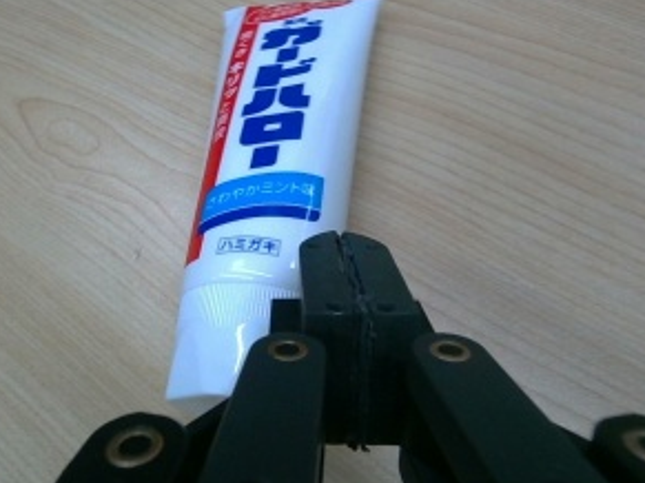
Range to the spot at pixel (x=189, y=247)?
around 140 mm
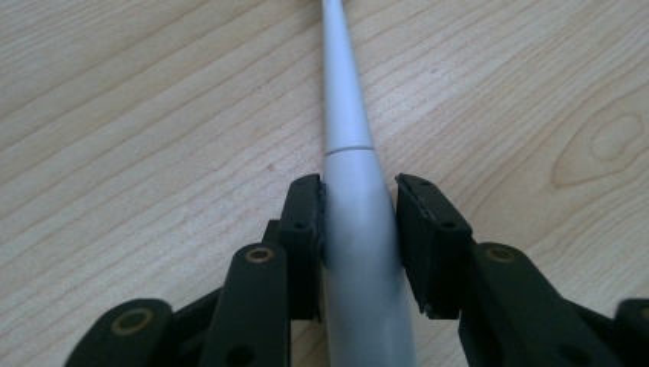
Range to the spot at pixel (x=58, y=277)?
around 107 mm
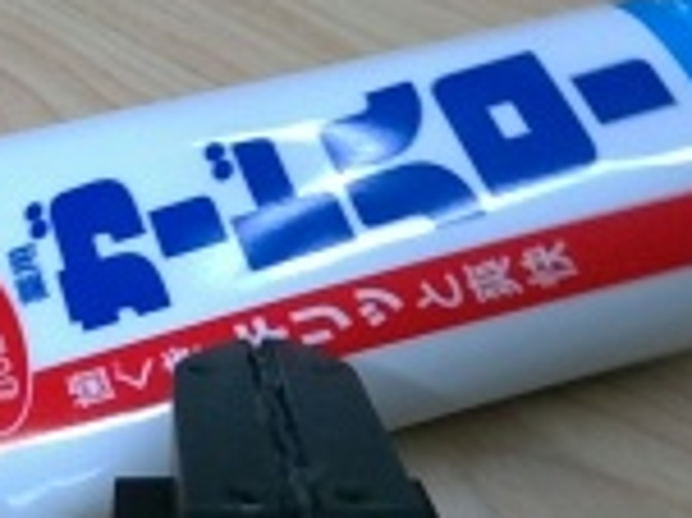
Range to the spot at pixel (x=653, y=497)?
around 125 mm
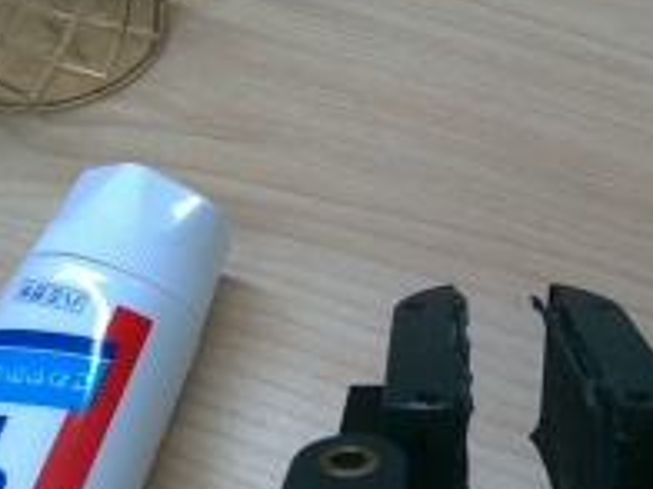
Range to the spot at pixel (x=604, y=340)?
around 83 mm
